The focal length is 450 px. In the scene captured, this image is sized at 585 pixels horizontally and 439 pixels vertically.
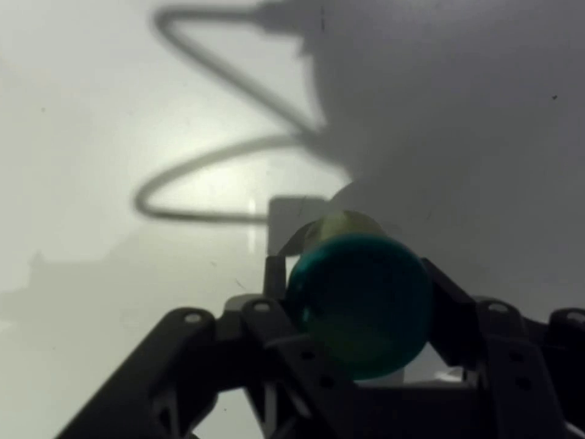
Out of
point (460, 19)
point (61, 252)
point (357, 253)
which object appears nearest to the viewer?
point (357, 253)

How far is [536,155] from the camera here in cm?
21.0

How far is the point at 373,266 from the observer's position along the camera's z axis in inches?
5.96

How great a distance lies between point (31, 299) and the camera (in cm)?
22.9

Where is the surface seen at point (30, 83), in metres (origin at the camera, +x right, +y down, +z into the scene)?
(-0.123, -0.064, 0.204)

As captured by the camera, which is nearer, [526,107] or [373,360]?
[373,360]

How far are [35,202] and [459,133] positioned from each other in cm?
20.7

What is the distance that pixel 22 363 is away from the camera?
238 millimetres

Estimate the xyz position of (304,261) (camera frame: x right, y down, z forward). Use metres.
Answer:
(0.004, 0.014, 0.153)

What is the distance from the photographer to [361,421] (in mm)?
76

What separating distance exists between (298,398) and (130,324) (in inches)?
6.75

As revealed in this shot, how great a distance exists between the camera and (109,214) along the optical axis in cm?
21.8

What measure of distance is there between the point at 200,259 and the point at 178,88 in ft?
0.27

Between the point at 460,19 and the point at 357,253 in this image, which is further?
the point at 460,19

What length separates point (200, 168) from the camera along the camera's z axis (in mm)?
213

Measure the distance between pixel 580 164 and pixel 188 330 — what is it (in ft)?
0.63

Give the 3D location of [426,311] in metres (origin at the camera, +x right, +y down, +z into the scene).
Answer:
(0.043, 0.030, 0.149)

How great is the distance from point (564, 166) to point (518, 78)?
1.80 inches

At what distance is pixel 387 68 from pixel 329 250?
0.318ft

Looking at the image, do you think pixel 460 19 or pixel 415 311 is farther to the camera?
pixel 460 19

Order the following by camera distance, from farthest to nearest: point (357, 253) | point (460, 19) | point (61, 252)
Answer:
point (61, 252)
point (460, 19)
point (357, 253)

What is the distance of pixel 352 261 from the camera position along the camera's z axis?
0.15 metres

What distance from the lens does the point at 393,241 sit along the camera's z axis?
15.1 cm
